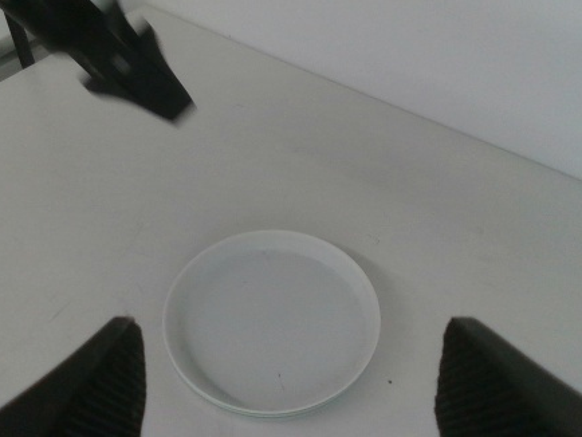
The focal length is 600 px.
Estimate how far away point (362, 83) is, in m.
0.775
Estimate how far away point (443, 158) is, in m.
0.677
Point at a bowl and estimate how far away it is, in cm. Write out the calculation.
Pixel: (272, 319)
Opposite edges: (162, 324), (380, 324)
Apparent size = 380 − 162 = 218 px
Physical size ≈ 18.5 cm
Depth = focal length × physical size ÷ apparent size = 600 × 18.5 ÷ 218 = 50.9 cm
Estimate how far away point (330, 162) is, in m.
0.678
